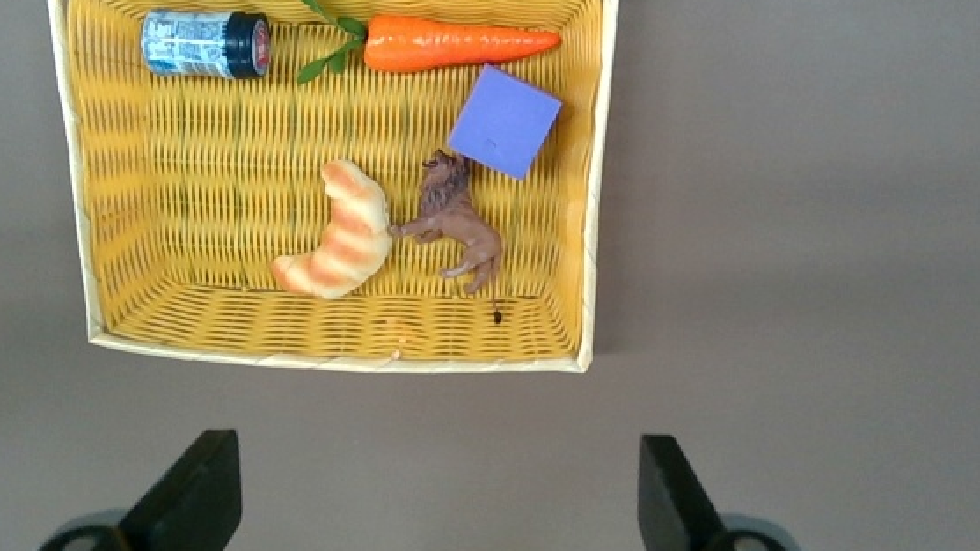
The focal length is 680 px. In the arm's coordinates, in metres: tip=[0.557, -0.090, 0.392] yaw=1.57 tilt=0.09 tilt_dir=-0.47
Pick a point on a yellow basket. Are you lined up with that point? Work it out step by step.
Yellow basket: at (83, 182)
Spot straight below the gripper: (491, 184)
Gap right in the image ≈ -0.297 m
Gap up in the image ≈ 0.013 m
Image right, in the arm's axes = (cos(yaw), sin(yaw)) = (cos(1.57), sin(1.57)) = (0.001, 1.000)
Image up, in the arm's axes = (-sin(yaw), cos(yaw)) = (-1.000, 0.001)
Move = gap right · image right + gap up · image up = -0.297 · (0.001, 1.000) + 0.013 · (-1.000, 0.001) = (-0.013, -0.297) m
Goal = tip + move = (0.557, -0.090) + (-0.013, -0.297) = (0.544, -0.387) m
Distance to move = √((-0.013)² + (-0.297)²) = 0.297 m
Lined up (within 0.02 m)? 0.297 ≥ 0.02, so no
